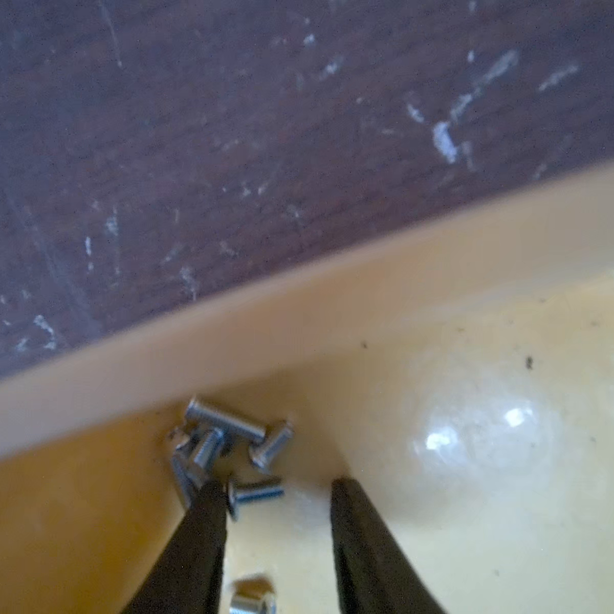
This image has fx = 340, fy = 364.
How should the TCP move, along its own three axes, to reach the screw at pixel [265, 453], in mm? Number only. Use signs: + is right and up and forward.
[-2, 13, 3]

